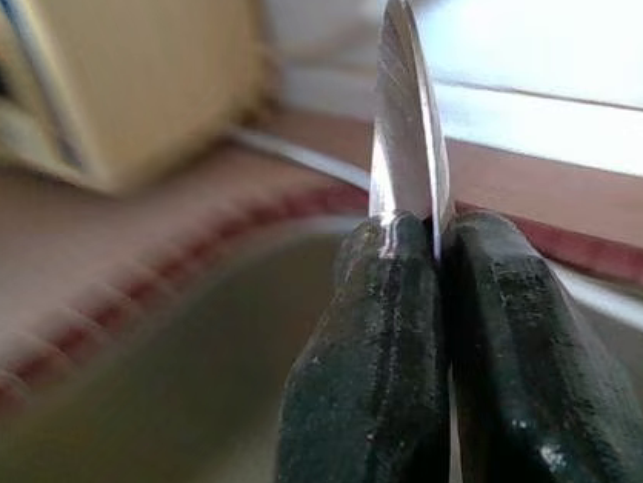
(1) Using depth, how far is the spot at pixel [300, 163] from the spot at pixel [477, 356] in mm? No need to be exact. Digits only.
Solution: 316
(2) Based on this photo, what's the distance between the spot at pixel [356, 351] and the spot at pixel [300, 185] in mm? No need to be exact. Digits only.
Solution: 303
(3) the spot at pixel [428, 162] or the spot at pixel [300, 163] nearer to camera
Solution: spot at pixel [428, 162]
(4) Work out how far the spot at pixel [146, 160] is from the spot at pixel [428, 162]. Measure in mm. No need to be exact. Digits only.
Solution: 309
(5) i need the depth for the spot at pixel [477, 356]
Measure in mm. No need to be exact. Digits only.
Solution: 66
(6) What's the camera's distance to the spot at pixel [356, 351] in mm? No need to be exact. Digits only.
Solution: 64
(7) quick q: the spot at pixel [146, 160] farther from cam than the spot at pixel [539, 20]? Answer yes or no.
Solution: yes
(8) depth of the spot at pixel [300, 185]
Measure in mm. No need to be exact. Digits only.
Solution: 363
